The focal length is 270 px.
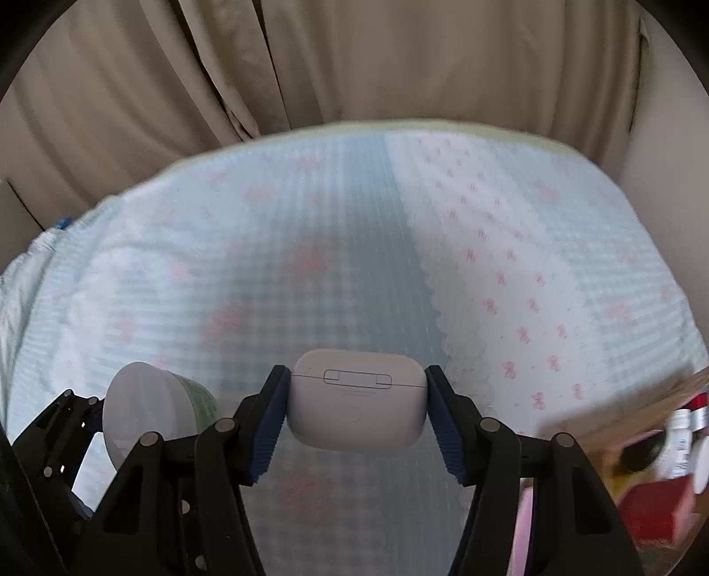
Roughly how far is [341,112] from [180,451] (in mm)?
633

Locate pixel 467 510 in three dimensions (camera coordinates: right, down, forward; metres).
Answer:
(0.082, 0.150, 0.143)

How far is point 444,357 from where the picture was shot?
204 mm

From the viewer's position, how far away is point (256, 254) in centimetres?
27.7

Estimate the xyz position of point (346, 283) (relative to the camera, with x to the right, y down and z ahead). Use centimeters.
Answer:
(-0.7, -2.0, 24.8)

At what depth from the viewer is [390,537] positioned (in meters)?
0.140

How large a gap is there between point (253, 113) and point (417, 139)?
407 mm

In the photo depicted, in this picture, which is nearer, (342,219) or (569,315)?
(569,315)

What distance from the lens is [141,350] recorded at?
9.08 inches

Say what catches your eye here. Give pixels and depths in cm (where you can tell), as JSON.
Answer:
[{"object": "white earbud charging case", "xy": [358, 401], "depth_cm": 9.8}, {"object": "red carton", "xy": [655, 510]}, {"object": "cardboard box", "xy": [691, 389]}]

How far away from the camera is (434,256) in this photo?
254 mm

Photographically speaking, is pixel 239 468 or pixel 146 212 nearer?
pixel 239 468

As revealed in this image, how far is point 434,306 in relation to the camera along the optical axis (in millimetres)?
228

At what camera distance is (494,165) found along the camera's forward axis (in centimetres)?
32.9

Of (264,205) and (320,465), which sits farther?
(264,205)

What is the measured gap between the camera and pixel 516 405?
6.96 inches

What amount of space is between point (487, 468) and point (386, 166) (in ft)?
1.203

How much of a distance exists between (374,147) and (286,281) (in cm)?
26.3
